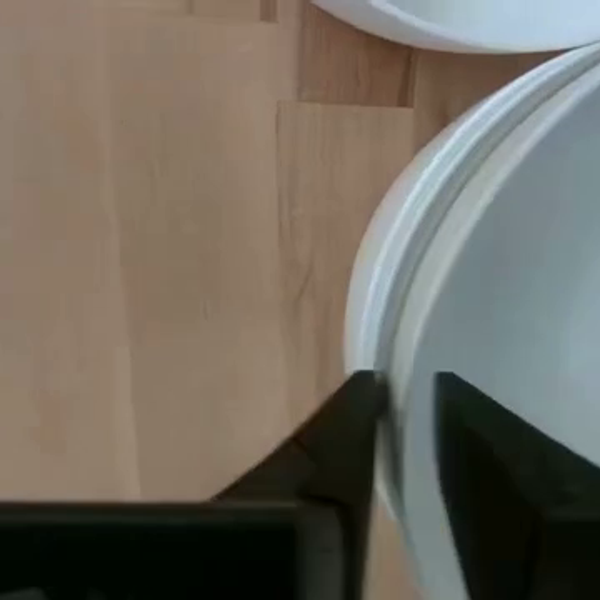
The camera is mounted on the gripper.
**Question:** up or down, gripper frame, gripper line to the white bowl at 454,25, how far
(in inches) Reply in plain English.
**Answer:** In gripper coordinates, the vertical delta from the gripper's pointing axis to the white bowl at 454,25 is 3.1 inches up.

**Question:** The gripper needs to line up with the white bowl at 454,25; what side-to-side move does that take in inches? Reply in plain English.
**Answer:** The left/right gap between the gripper fingers and the white bowl at 454,25 measures 0.7 inches right.

**Question:** Give the along-axis distance from the fingertip plane to the white bowl at 454,25. (in inches) Reply in plain English.
**Answer:** Moving straight along its axis, the tool tip reaches the level of the white bowl at 454,25 after 3.3 inches.

